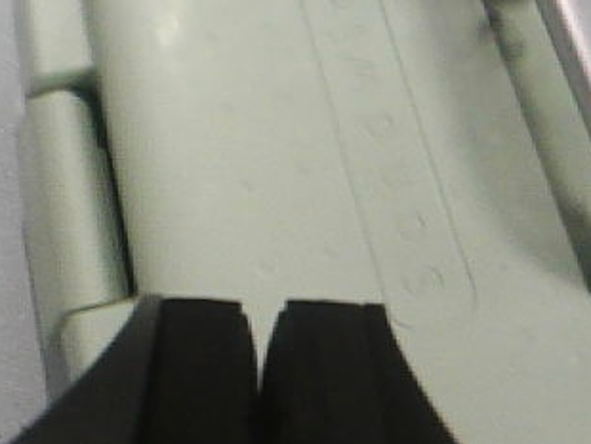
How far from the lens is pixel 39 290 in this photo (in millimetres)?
325

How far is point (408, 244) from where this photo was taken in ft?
0.97

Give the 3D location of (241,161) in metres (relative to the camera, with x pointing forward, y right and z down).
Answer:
(0.295, -0.017, -0.019)

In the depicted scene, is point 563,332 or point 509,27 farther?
point 509,27

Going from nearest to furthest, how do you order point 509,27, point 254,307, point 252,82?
point 254,307 < point 252,82 < point 509,27

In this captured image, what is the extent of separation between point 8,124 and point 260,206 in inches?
5.85

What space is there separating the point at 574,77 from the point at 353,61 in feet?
0.25

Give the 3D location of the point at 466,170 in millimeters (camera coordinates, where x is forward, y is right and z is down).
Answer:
(308, 56, -17)

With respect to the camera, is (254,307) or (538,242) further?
(538,242)

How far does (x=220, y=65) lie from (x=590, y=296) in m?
0.14

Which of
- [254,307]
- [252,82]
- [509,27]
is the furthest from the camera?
[509,27]

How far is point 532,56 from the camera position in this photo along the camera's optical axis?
0.32 meters

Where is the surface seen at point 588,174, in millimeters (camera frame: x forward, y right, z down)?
(312, 96, -16)

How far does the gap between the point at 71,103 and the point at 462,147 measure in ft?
0.43

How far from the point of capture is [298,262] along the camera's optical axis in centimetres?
28.8

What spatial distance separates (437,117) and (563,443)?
108mm

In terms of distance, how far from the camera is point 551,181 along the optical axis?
1.020 ft

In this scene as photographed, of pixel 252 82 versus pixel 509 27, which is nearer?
pixel 252 82

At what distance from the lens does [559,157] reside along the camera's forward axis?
314mm

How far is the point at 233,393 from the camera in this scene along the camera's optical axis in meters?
0.10

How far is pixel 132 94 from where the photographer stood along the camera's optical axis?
298 millimetres

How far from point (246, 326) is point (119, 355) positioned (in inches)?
0.66

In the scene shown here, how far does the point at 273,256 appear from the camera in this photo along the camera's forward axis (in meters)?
0.29
